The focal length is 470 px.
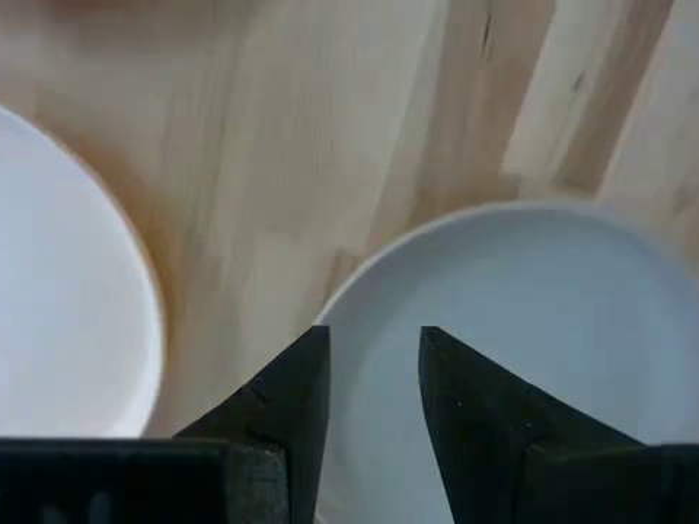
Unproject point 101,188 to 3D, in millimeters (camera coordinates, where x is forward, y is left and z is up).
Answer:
(173, 93, 27)

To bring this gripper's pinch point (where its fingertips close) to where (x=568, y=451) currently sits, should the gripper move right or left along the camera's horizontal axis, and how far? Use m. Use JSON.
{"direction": "right", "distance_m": 0.018}

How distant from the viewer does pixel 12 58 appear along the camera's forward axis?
16.6 cm

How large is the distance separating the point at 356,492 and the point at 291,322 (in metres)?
0.10

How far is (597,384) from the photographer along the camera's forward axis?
0.23 m

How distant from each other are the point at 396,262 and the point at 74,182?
13.1 centimetres

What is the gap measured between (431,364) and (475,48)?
0.449 feet

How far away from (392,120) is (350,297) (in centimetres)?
7.4

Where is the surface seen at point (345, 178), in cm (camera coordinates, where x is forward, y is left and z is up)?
(18.8, 0.2, 3.3)

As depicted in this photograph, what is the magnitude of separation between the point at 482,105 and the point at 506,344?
104mm

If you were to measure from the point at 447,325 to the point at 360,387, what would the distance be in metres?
0.05

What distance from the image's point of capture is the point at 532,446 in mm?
59

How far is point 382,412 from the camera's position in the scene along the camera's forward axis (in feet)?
0.71

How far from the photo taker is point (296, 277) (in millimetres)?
197

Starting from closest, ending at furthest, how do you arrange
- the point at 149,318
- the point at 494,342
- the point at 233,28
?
the point at 233,28 → the point at 149,318 → the point at 494,342

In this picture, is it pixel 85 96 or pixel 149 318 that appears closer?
pixel 85 96

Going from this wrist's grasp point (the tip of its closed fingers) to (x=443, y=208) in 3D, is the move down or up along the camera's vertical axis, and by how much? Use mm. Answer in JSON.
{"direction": "up", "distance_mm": 42}

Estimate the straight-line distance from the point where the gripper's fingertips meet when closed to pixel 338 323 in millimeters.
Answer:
95

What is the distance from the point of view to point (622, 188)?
200 millimetres

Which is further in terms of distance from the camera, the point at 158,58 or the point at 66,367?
the point at 66,367

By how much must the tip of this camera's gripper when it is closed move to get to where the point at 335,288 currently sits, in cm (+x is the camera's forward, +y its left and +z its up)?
(9.1, 1.3, 0.9)

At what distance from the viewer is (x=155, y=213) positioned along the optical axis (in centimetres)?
18.4

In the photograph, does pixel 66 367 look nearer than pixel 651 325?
Yes

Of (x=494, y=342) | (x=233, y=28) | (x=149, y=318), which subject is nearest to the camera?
(x=233, y=28)

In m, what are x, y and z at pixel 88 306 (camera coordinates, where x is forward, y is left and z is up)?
(0.191, 0.108, -0.018)

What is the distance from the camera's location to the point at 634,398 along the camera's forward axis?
0.23 m

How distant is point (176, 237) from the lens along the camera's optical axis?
188mm
